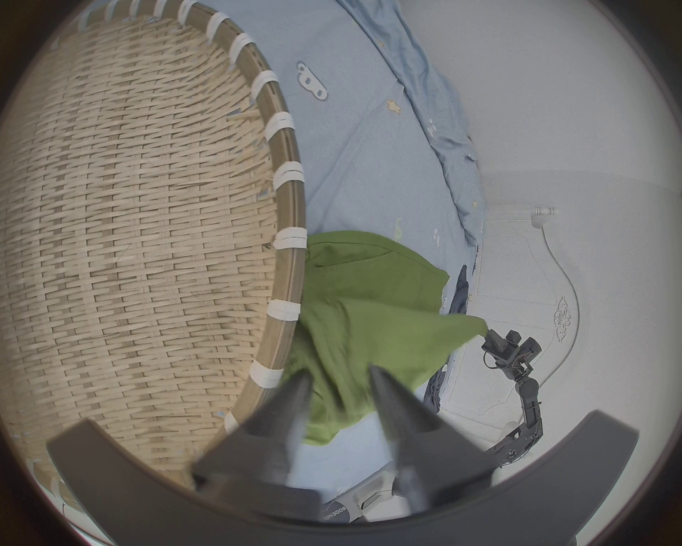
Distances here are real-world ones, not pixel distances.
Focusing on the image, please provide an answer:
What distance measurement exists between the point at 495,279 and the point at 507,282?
6.8 centimetres

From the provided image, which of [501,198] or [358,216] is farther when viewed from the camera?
[501,198]

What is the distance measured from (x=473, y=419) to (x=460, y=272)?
765 millimetres

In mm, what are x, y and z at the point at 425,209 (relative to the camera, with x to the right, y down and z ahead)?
(182, -137, 360)

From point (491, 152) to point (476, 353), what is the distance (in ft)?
4.904

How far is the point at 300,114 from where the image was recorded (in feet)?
0.463

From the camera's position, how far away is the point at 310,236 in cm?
15.3

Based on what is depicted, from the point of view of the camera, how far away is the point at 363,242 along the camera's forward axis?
200mm

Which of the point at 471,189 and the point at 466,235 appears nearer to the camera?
the point at 471,189

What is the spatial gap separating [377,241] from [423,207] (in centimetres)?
20.8

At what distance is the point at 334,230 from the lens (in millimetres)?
187

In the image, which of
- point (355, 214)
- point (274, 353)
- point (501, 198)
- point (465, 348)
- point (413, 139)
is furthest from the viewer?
point (501, 198)

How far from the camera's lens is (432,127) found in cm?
35.0

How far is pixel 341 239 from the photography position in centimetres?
17.5

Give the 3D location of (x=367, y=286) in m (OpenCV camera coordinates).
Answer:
(0.032, 0.016, 0.219)

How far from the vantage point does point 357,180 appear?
205 millimetres

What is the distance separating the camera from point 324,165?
0.551 feet

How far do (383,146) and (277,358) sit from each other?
297 mm

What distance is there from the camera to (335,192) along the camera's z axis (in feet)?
0.600

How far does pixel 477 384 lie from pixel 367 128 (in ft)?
3.728

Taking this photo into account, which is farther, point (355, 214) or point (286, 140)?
point (355, 214)

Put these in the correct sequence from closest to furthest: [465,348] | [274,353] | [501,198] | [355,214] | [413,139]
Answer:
[274,353], [355,214], [413,139], [465,348], [501,198]

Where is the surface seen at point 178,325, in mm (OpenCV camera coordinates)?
(-101, 32, 90)
